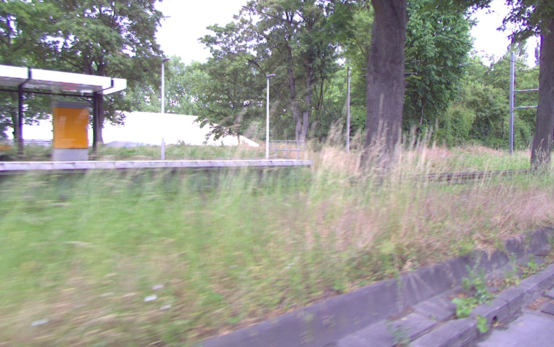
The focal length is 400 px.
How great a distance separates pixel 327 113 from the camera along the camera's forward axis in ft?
85.2

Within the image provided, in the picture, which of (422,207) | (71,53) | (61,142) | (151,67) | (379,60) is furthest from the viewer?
(151,67)

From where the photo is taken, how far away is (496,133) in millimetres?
45318

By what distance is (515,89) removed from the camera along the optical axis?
1985 inches

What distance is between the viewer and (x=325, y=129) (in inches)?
1018

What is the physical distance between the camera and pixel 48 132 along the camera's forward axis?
46.2 ft

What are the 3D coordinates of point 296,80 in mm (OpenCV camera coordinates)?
(1250, -5871, 26125)

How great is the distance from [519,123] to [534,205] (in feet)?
150

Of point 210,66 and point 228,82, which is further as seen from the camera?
point 228,82

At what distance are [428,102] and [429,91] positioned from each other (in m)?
2.09

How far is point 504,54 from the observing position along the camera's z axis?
5242cm

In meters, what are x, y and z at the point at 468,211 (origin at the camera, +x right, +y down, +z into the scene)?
(2.53, 0.48, 5.39)

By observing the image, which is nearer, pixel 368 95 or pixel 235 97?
pixel 368 95

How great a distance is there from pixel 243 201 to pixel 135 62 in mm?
18426

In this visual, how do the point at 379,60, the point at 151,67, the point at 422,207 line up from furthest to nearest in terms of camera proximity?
the point at 151,67 > the point at 379,60 > the point at 422,207

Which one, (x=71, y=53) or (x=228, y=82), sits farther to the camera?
(x=228, y=82)

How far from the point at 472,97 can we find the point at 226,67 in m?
29.1

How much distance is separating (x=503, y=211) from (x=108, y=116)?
947 inches

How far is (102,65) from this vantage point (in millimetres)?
21943

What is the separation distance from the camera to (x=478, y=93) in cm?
4053

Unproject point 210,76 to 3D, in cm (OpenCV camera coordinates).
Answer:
(-440, -613, 2621)

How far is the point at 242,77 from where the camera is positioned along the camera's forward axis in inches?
1003

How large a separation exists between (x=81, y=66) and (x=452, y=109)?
29.8 m
